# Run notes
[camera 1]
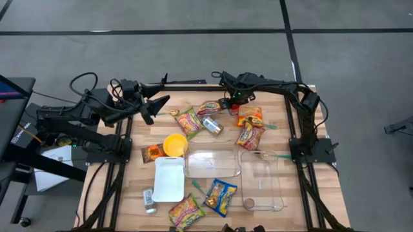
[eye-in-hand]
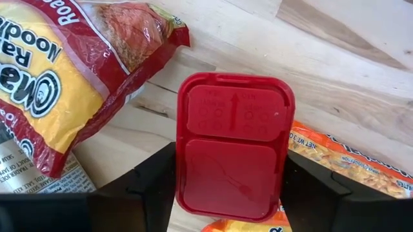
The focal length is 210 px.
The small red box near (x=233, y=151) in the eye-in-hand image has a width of 4.6 centimeters.
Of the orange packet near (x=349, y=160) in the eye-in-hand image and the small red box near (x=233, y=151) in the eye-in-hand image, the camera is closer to the small red box.
